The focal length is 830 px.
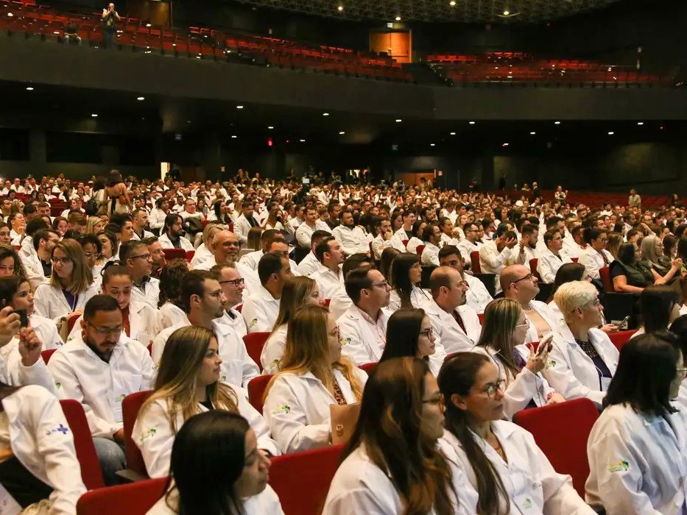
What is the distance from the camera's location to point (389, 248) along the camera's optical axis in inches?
293

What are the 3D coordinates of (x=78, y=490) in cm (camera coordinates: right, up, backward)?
(-90, -79, -282)

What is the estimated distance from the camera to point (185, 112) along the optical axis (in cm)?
2326

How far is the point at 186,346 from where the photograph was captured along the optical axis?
130 inches

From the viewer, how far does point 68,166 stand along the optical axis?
26.2m

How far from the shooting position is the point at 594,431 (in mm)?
3284

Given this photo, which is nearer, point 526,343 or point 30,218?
point 526,343

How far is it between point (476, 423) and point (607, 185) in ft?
98.3

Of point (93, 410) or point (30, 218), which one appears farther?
point (30, 218)

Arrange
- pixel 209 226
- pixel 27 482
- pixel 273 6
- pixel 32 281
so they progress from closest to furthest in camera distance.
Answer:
1. pixel 27 482
2. pixel 32 281
3. pixel 209 226
4. pixel 273 6

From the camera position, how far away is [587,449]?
335 centimetres

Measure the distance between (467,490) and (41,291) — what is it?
4195 mm

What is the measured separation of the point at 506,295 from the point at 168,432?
10.1 ft

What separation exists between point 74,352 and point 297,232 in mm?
8399

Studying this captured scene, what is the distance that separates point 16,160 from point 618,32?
20804 millimetres

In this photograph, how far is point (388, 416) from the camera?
249 centimetres

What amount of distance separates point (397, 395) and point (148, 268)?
429cm

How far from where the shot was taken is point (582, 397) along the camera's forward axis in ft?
13.5

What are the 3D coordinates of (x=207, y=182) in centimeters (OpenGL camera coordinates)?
(-346, 192, -2106)

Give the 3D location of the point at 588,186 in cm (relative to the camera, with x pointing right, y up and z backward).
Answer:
(951, 276, -3213)

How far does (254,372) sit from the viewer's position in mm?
4836

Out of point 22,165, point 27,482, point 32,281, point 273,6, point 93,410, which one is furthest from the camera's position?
point 273,6

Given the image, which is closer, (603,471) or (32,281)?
(603,471)
